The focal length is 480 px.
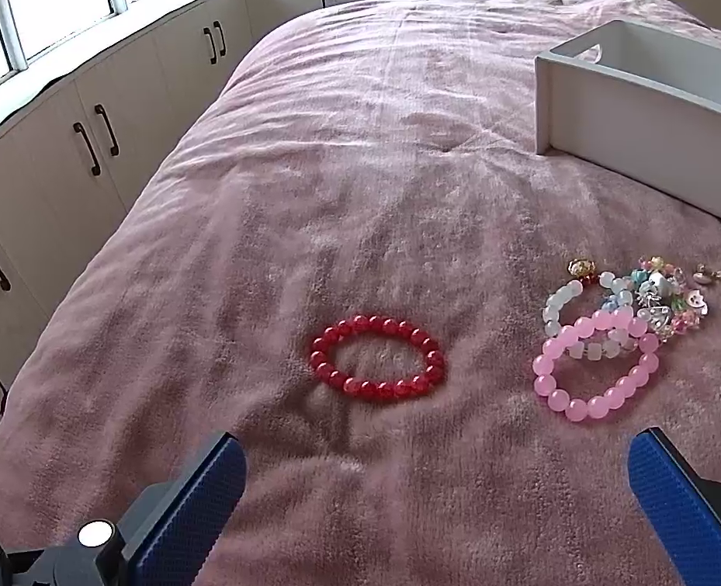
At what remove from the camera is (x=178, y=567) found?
76mm

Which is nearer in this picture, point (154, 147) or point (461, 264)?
point (461, 264)

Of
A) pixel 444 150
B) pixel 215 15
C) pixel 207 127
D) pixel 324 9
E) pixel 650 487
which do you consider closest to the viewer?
pixel 650 487

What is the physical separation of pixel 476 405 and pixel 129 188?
105.1cm

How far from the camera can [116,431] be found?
0.249 metres

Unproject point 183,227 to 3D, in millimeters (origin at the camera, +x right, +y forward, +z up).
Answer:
(-150, 380, 55)

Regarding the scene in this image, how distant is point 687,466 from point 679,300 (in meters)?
0.233

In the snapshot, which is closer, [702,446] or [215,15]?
[702,446]

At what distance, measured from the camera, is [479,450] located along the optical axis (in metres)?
0.222

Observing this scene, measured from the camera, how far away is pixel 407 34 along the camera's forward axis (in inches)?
25.29

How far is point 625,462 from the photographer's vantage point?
0.656 ft

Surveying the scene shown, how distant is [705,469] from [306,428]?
215 mm

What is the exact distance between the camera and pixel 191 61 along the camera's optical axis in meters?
1.251

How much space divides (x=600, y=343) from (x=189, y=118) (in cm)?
133.2

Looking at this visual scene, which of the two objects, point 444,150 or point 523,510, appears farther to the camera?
point 444,150

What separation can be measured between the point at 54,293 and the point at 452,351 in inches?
32.79

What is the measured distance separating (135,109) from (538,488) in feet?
3.857

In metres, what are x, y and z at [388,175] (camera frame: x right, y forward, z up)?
(0.022, 0.386, 0.097)

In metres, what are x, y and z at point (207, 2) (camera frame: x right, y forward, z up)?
(-0.534, 1.297, 0.936)

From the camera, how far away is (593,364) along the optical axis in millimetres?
245

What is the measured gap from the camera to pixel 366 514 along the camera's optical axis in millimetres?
211

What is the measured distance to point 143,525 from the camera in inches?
2.91

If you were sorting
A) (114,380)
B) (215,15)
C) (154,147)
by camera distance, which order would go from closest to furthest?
(114,380) → (154,147) → (215,15)
